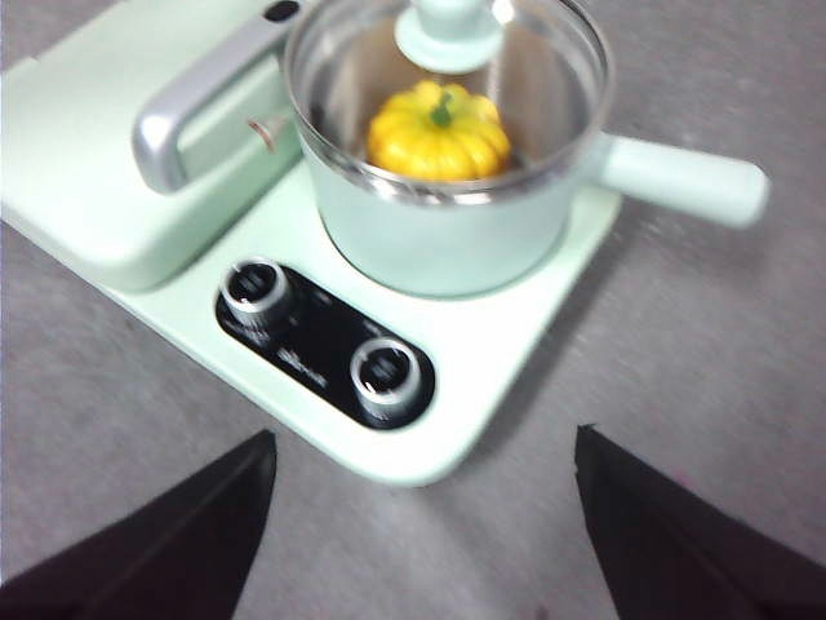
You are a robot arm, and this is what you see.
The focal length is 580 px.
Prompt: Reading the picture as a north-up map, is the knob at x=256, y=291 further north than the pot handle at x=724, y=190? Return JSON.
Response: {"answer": "no"}

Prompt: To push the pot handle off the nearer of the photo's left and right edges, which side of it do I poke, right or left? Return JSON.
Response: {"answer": "left"}

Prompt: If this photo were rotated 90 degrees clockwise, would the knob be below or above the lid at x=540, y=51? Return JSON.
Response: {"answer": "above"}

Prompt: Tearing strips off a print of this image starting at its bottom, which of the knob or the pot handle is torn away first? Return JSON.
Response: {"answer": "the knob"}

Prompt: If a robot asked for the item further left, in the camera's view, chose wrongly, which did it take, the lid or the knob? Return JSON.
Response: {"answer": "the lid"}

